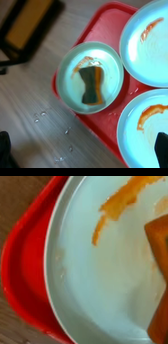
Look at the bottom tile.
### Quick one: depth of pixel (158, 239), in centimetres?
approx. 23.2 cm

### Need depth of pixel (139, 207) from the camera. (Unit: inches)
approx. 9.4 in

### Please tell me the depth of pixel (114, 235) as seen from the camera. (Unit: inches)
approx. 9.5 in

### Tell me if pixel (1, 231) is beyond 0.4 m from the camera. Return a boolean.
false

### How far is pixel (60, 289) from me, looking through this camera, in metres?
approx. 0.241 m

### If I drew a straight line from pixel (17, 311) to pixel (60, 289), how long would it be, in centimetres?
approx. 3.2 cm

